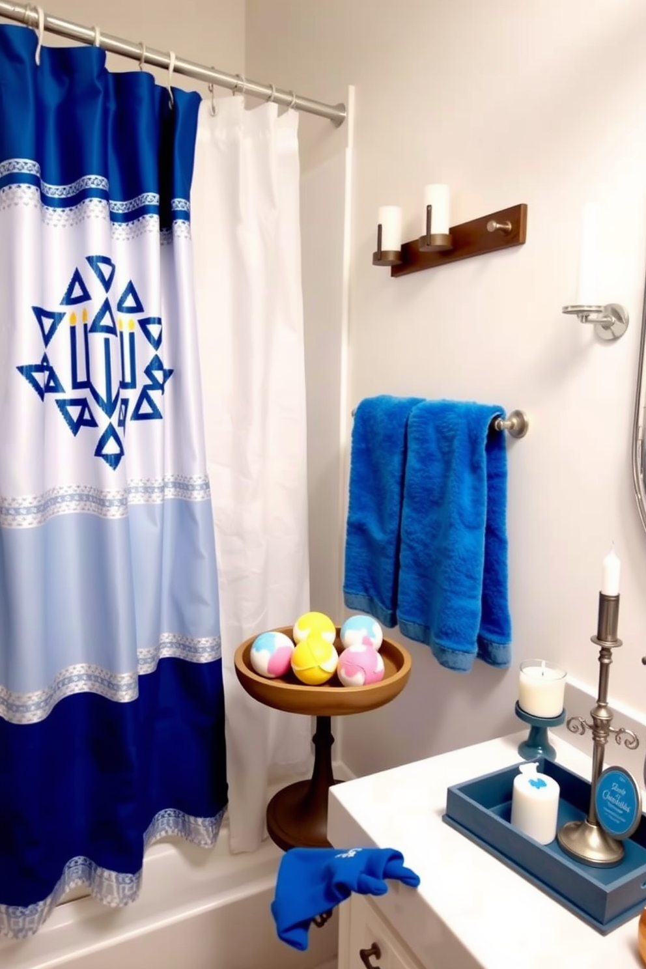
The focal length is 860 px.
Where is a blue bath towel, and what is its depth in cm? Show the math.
Position in the image: (455, 536)
Endpoints: (449, 400), (461, 671)
Size in pixels = sqrt((461 - 449)**2 + (671 - 400)**2) = 271 px
Physical size ~ 52.5 cm
Distance from the camera = focal length * physical size / size in pixels = 860 * 52.5 / 271 = 166.6 cm
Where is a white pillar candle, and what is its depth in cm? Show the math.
Position in the image: (589, 258)
Endpoints: (587, 305), (590, 202)
Size in pixels = sqrt((590 - 587)**2 + (305 - 202)**2) = 103 px
Physical size ~ 16.8 cm
Distance from the camera = focal length * physical size / size in pixels = 860 * 16.8 / 103 = 140.3 cm
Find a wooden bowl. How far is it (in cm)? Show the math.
Position in the image: (329, 690)
Endpoints: (242, 684), (407, 680)
Size in pixels = sqrt((407 - 242)**2 + (684 - 680)**2) = 165 px
Physical size ~ 32.2 cm
Distance from the camera = focal length * physical size / size in pixels = 860 * 32.2 / 165 = 167.8 cm
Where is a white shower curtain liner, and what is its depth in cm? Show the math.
Position in the image: (254, 418)
Endpoints: (238, 98), (254, 848)
Size in pixels = sqrt((254 - 238)**2 + (848 - 98)**2) = 750 px
Physical size ~ 176.0 cm
Distance from the camera = focal length * physical size / size in pixels = 860 * 176.0 / 750 = 201.8 cm
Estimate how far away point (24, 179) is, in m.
1.667
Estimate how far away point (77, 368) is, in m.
1.756
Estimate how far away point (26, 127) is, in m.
1.661
